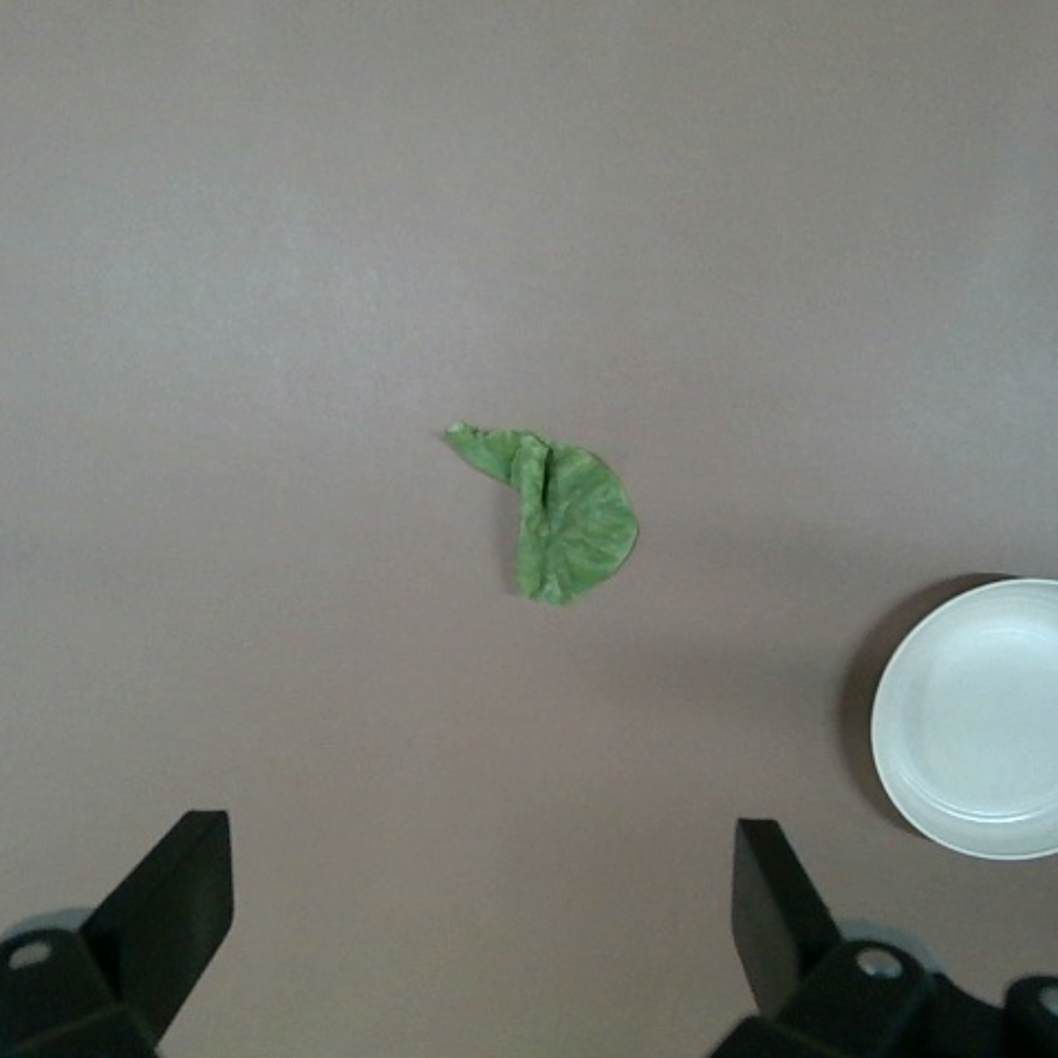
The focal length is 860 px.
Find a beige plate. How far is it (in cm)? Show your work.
Location: (1017, 717)
Opposite edges: (1020, 578), (1020, 860)
Size in pixels = 860 - 578 = 282 px
Real size: about 20.2 cm
Depth = focal length * real size / size in pixels = 860 * 20.2 / 282 = 61.6 cm
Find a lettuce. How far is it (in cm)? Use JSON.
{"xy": [576, 525], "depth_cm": 58.1}
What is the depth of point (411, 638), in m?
0.602
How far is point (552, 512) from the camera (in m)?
0.579
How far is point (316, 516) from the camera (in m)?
0.591
